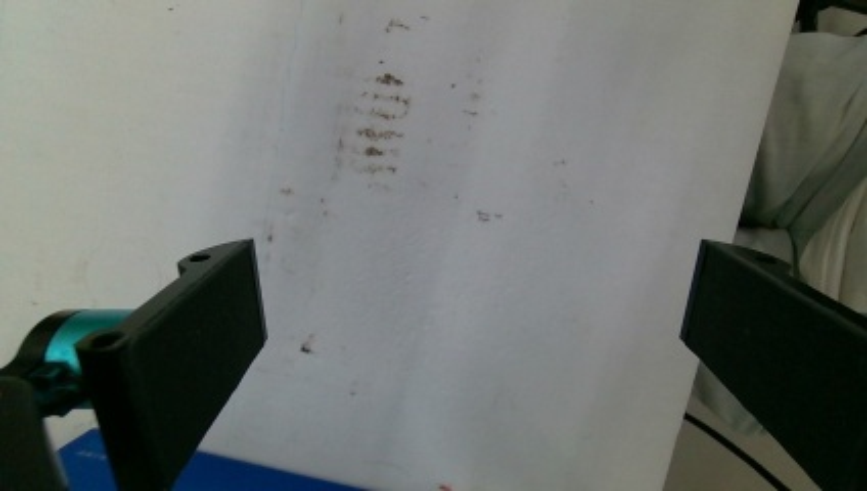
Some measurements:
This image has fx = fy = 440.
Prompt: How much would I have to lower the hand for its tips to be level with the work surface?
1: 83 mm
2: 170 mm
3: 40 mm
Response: 2

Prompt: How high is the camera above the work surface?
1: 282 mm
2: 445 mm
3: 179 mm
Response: 1

